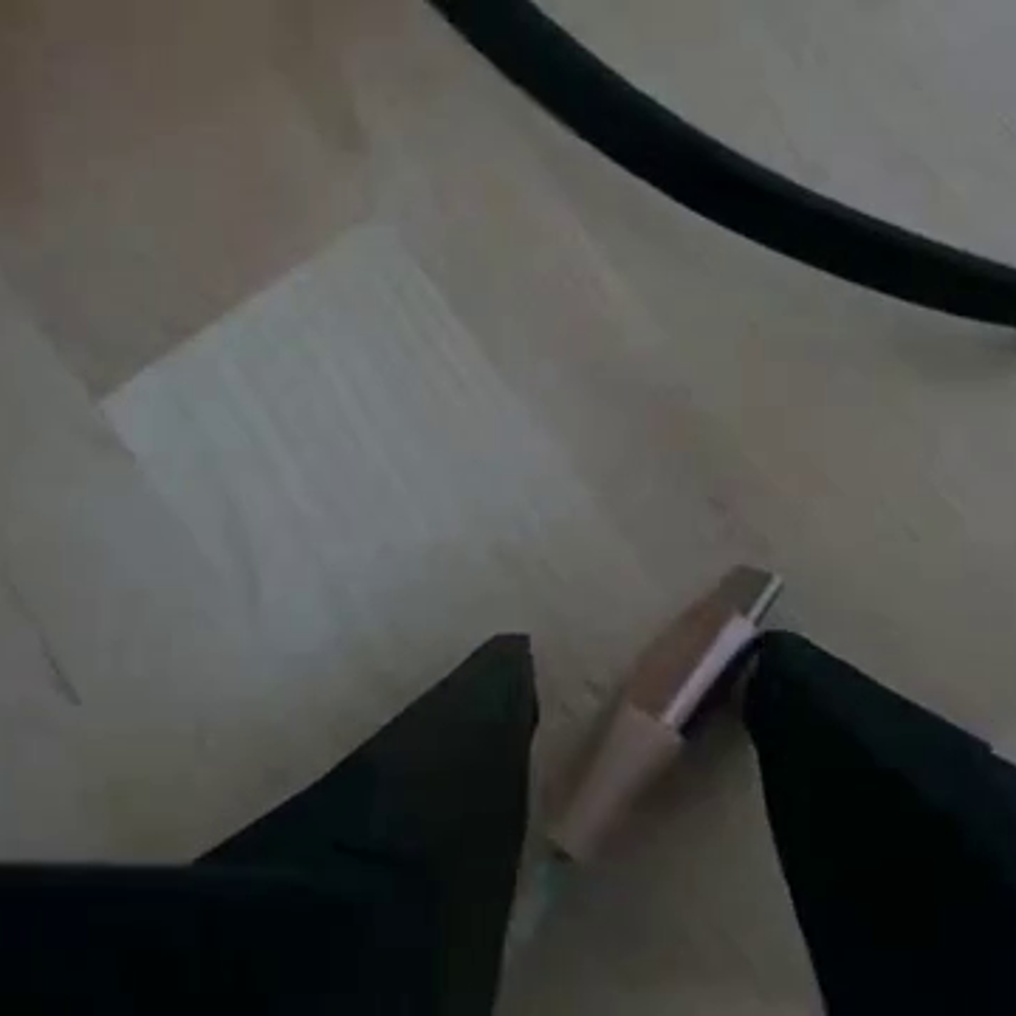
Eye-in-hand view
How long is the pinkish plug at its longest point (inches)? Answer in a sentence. My estimate is 1.5 inches.
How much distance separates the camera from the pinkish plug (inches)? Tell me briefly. Roughly 3.9 inches.
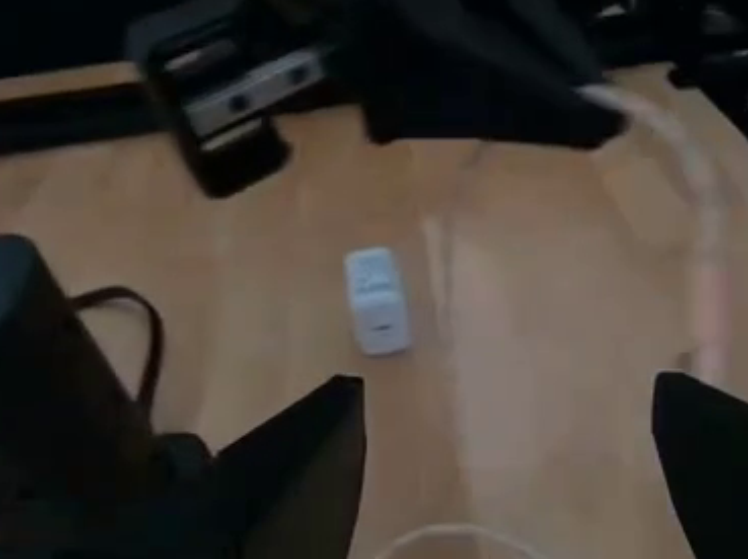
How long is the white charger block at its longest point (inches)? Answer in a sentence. My estimate is 2.3 inches.
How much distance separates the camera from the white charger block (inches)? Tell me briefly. Roughly 13.4 inches.
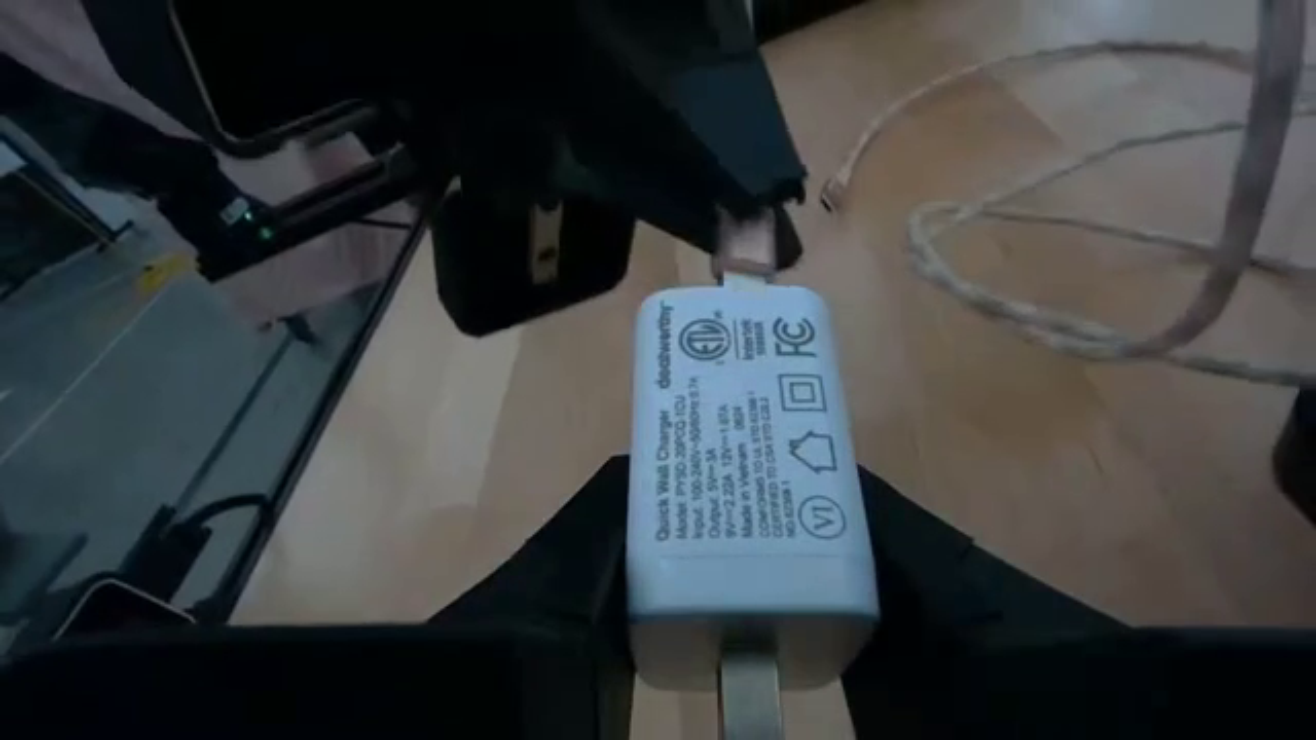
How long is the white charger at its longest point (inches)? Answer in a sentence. My estimate is 1.8 inches.
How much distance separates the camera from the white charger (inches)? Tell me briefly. Roughly 2.9 inches.
